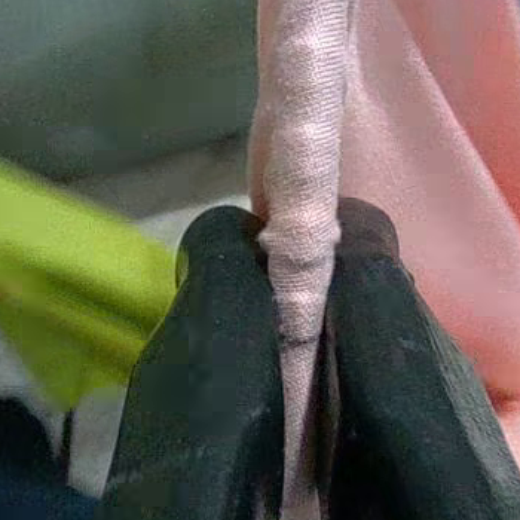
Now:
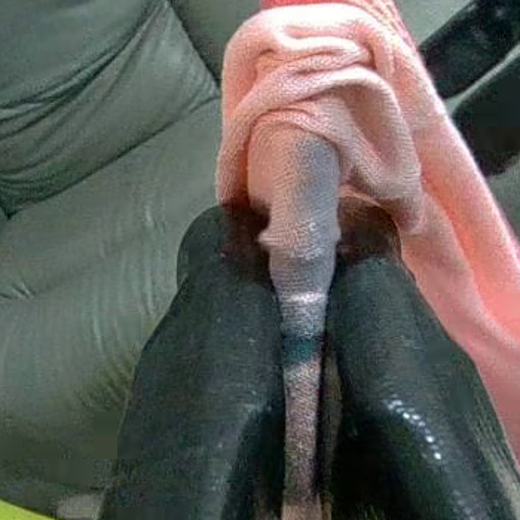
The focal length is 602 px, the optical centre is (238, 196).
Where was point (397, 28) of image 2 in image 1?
moved
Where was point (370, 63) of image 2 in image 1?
moved
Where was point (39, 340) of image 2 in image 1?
out of view
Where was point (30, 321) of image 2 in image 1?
out of view
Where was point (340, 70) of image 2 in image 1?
moved
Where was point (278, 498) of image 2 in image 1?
on the gripper
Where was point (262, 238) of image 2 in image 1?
on the gripper
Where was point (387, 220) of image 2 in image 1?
on the gripper
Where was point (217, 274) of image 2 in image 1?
on the gripper
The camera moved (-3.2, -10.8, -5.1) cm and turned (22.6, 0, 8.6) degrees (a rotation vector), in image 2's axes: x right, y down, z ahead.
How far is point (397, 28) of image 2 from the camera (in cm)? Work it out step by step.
Match in image 1: it moved, so can't triangulate
Estimated depth ≈ 8.3 cm
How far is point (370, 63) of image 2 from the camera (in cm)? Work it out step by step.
Match in image 1: it moved, so can't triangulate
Estimated depth ≈ 7.8 cm
